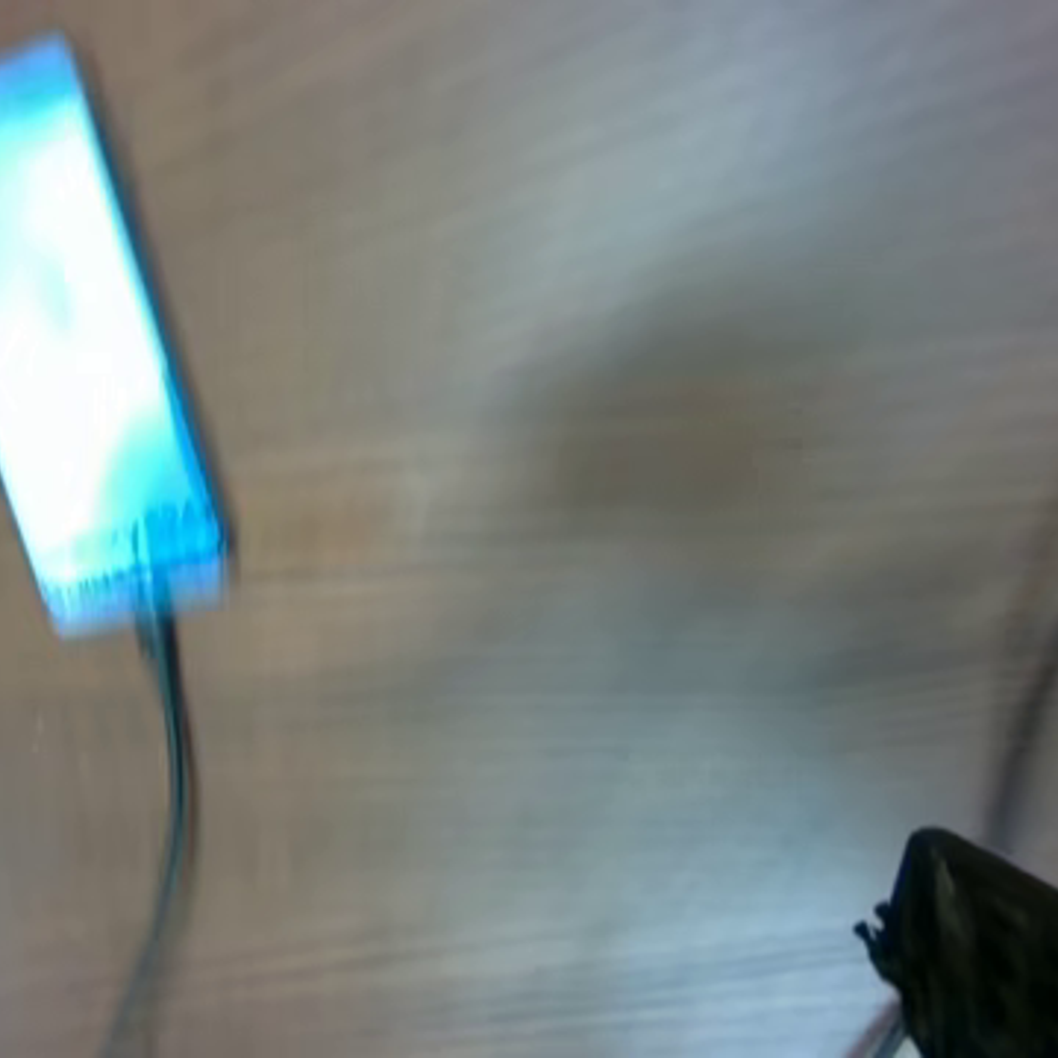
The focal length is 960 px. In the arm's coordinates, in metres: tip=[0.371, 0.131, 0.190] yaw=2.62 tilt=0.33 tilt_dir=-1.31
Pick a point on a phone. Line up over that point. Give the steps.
Phone: at (19, 218)
Where the gripper would land: (591, 514)
Gap right in the picture ≈ -0.185 m
Gap up in the picture ≈ 0.089 m
Picture right, in the arm's axes = (cos(yaw), sin(yaw)) = (cos(2.62), sin(2.62)) = (-0.867, 0.498)
Picture up, in the arm's axes = (-sin(yaw), cos(yaw)) = (-0.498, -0.867)
Move = gap right * picture right + gap up * picture up = -0.185 * (-0.867, 0.498) + 0.089 * (-0.498, -0.867) = (0.116, -0.169) m
New position = tip + move = (0.371, 0.131) + (0.116, -0.169) = (0.487, -0.038) m
Distance to move = sqrt(0.116^2 + (-0.169)^2) = 0.205 m
Lined up before moving (within 0.02 m)? 0.205 >= 0.02, so no
